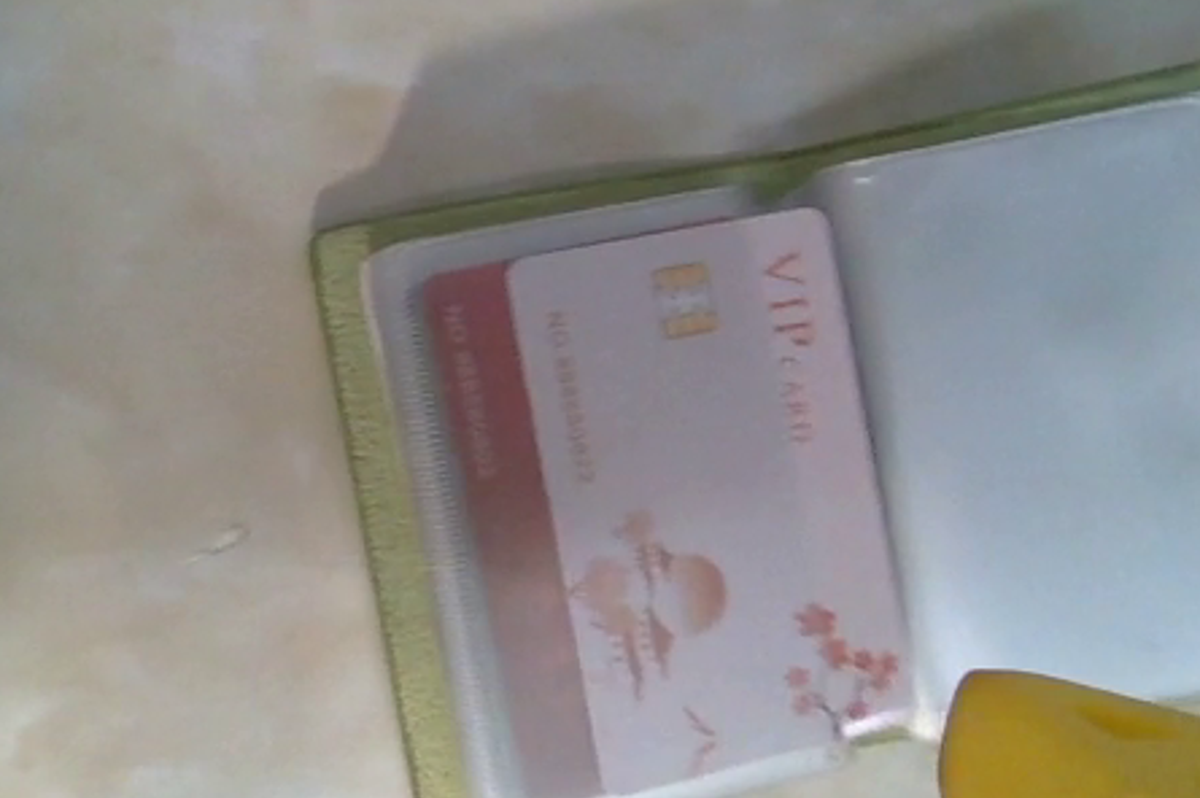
### If I poke the card holder seen at <1088, 276> on its left side, will it slide toward the centre of the photo?
no

### Is the card holder seen at <1088, 276>'s pixel x-coordinate less than half the image width?
no

